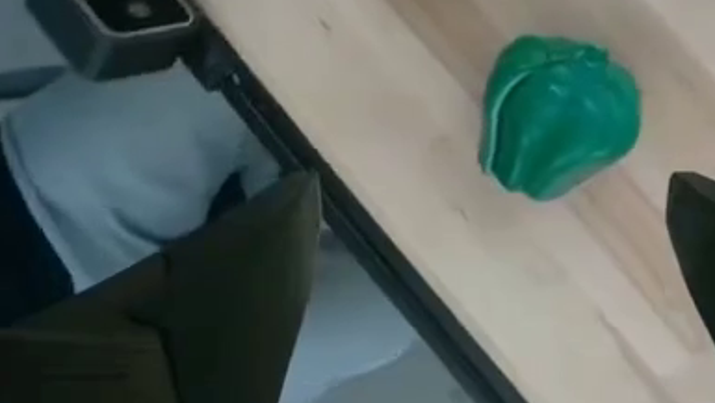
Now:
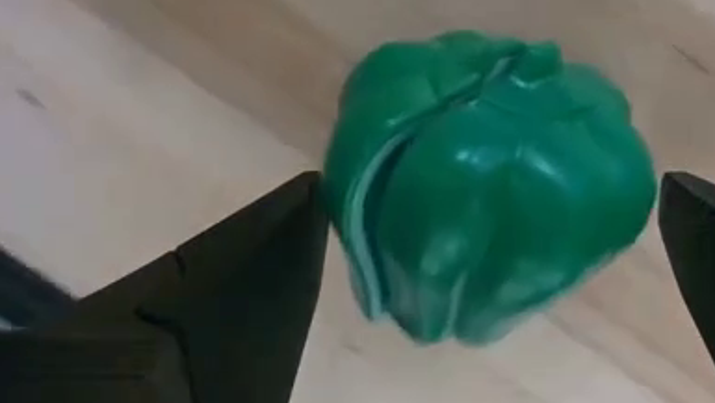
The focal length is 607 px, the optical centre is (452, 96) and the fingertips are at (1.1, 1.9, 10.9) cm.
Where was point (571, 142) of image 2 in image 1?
[603, 95]
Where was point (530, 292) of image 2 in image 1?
[567, 160]
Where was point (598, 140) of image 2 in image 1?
[616, 98]
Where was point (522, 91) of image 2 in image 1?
[587, 67]
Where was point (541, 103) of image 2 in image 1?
[594, 74]
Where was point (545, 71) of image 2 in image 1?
[599, 59]
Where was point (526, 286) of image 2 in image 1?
[566, 157]
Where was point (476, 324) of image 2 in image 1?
[539, 178]
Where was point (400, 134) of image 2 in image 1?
[526, 72]
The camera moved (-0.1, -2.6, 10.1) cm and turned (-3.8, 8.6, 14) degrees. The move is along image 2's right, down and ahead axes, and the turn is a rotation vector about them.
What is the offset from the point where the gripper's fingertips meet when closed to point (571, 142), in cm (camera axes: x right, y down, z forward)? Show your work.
Same point in image 1: (603, 95)
Lens distortion: small
With the camera's turn undone = (603, 95) rotated by (3.8, -8.6, -14) degrees = (501, 31)
Disparity in y = 31 - 142 = -111 px
Pixels from centre = 31 - 96 = -65 px
Depth = (focal length * move down - pixels from centre * move ahead) / disparity = (607 * (-2.6) - (-65) * 10.1) / (-111) = (-1578.2 - (-656.5)) / (-111) = -921.7 / (-111) = 8.3 cm
Right of the camera = (x - centre x) * depth / focal length = (571 - 452) * 8.3 / 607 = 1.6 cm
Down from the camera = (y - centre y) * depth / focal length = (142 - 96) * 8.3 / 607 = 0.6 cm
Offset = (right, down, depth) - fingertips = (1.6, 0.6, 8.3) - (1.1, 1.9, 10.9) = (0.5, -1.3, -2.6) cm
If I closed now, would that point be between the fingertips? no
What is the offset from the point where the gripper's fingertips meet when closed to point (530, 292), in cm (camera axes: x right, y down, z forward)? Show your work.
Same point in image 1: (567, 160)
Lens distortion: small
With the camera's turn undone = (567, 160) rotated by (3.8, -8.6, -14) degrees = (482, 101)
Disparity in y = 101 - 292 = -191 px
Pixels from centre = 101 - 96 = 5 px
Depth = (focal length * move down - pixels from centre * move ahead) / disparity = (607 * (-2.6) - 5 * 10.1) / (-191) = (-1578.2 - 50.5) / (-191) = -1628.7 / (-191) = 8.5 cm
Right of the camera = (x - centre x) * depth / focal length = (530 - 452) * 8.5 / 607 = 1.1 cm
Down from the camera = (y - centre y) * depth / focal length = (292 - 96) * 8.5 / 607 = 2.7 cm
Offset = (right, down, depth) - fingertips = (1.1, 2.7, 8.5) - (1.1, 1.9, 10.9) = (0.0, 0.8, -2.4) cm
If I closed now, would that point be between the fingertips? maybe
